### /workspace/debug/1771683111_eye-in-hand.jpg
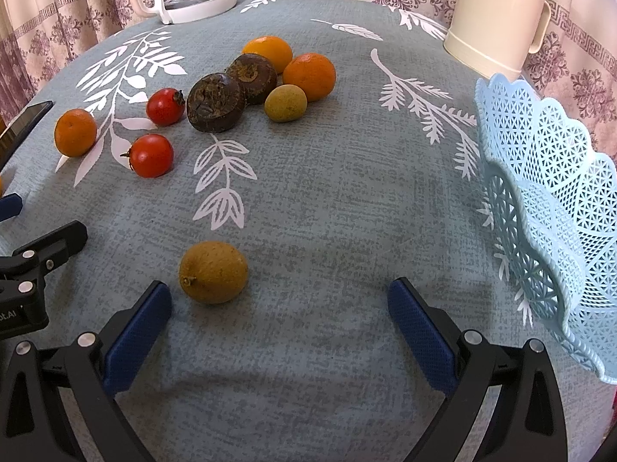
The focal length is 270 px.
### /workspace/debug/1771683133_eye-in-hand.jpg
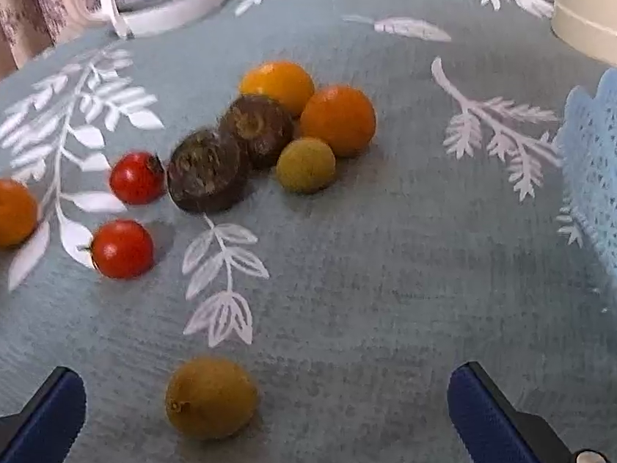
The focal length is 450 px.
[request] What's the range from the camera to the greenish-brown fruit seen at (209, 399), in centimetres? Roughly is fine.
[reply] Around 13 centimetres
